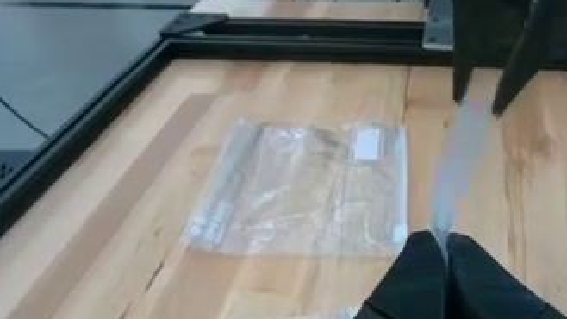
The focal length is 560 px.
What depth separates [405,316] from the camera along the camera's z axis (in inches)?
2.69

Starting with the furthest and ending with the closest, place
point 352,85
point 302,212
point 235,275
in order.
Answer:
1. point 352,85
2. point 302,212
3. point 235,275

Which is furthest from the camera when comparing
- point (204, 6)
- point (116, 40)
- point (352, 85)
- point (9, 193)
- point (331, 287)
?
point (116, 40)

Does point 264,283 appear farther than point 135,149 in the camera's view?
No

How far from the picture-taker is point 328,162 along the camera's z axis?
46.2 cm

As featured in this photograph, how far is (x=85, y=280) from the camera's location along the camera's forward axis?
39.5 cm

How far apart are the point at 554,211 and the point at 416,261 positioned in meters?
0.34

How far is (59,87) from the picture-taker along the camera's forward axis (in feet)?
7.62

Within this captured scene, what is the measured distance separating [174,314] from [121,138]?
0.23 m

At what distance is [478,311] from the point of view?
7.0 centimetres

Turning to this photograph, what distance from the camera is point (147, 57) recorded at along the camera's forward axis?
2.091 feet

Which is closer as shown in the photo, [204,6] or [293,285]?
[293,285]

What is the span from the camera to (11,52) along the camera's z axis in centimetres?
265.3

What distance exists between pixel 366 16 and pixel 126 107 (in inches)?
11.73

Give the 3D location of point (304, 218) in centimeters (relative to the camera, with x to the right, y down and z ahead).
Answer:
(1.6, 4.3, 41.0)

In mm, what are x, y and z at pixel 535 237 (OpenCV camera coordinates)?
(172, 53, 359)

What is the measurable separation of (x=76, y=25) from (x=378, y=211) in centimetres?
273.7

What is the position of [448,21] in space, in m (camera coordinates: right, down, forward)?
(0.185, -0.155, 0.605)

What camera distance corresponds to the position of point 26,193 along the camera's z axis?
47.3cm

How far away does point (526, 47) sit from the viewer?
19.4cm

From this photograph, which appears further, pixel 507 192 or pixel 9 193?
pixel 9 193

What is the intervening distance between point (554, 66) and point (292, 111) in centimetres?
27.3

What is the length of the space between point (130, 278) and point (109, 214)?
2.98 inches
